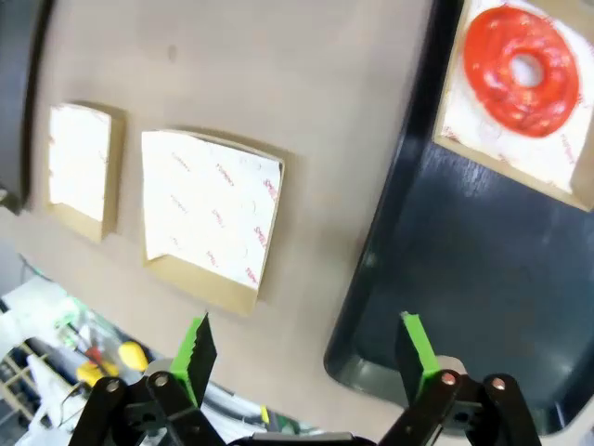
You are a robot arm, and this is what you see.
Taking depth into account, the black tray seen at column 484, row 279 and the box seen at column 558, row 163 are 111mm apart.
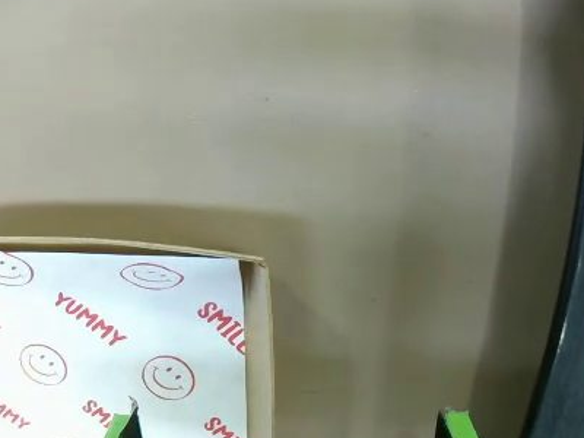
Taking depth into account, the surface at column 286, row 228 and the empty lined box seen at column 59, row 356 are 89mm apart.
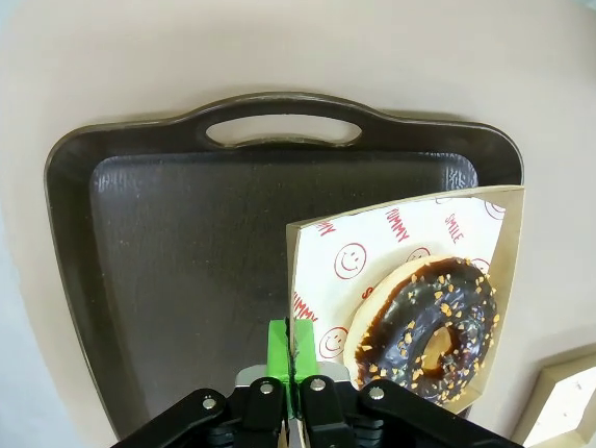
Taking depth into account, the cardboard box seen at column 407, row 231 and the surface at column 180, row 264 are 143mm apart.
